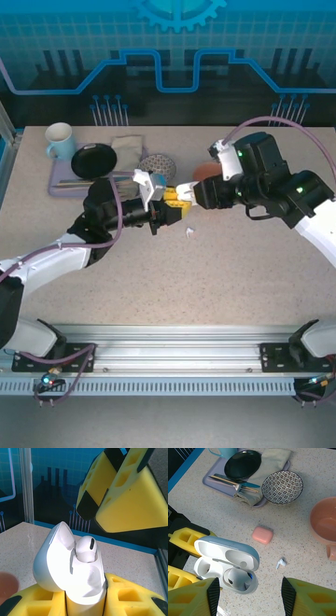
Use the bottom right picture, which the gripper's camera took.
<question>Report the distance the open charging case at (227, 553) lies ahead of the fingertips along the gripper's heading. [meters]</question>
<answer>Roughly 0.024 meters</answer>
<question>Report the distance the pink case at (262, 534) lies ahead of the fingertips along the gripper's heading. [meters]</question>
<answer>Roughly 0.292 meters</answer>
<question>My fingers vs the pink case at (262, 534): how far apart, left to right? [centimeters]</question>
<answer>3.9 centimeters right</answer>
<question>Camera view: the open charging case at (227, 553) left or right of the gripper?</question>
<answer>Left</answer>
